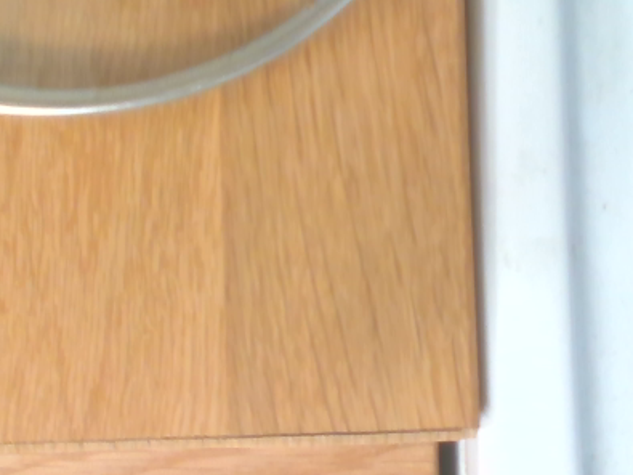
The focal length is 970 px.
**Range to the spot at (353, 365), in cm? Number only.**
25.3

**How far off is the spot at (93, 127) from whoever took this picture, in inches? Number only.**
10.1

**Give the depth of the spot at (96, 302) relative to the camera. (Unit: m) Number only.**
0.254

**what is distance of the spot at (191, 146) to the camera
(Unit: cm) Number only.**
25.6

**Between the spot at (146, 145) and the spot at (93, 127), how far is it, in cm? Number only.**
1.5

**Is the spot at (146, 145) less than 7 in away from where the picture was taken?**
No

